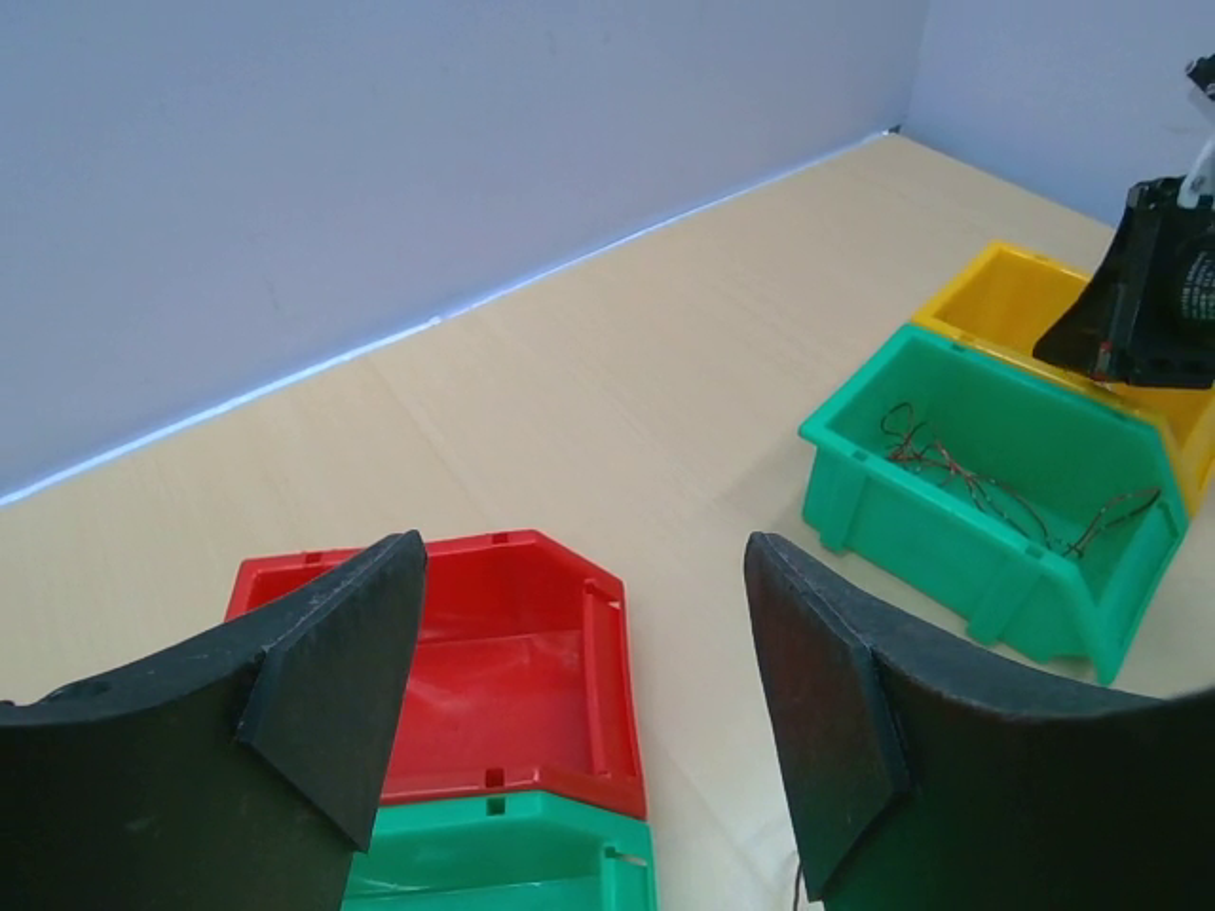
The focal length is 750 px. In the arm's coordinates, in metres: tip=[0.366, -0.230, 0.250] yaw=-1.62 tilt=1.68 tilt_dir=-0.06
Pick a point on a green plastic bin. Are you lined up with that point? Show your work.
Green plastic bin: at (1065, 450)
Spot straight below the gripper: (625, 862)
Error right in the picture ≈ 0.247 m
Error up in the picture ≈ 0.200 m
Picture right, in the arm's axes = (cos(yaw), sin(yaw)) = (cos(-1.62), sin(-1.62)) = (-0.049, -0.999)
Picture up, in the arm's axes = (-sin(yaw), cos(yaw)) = (0.999, -0.049)
Move = error right * picture right + error up * picture up = 0.247 * (-0.049, -0.999) + 0.200 * (0.999, -0.049) = (0.188, -0.257) m
Target = tip + move = (0.366, -0.230) + (0.188, -0.257) = (0.554, -0.487) m
Length of the move = sqrt(0.188^2 + (-0.257)^2) = 0.318 m
Lined up (within 0.02 m)? 0.318 >= 0.02, so no
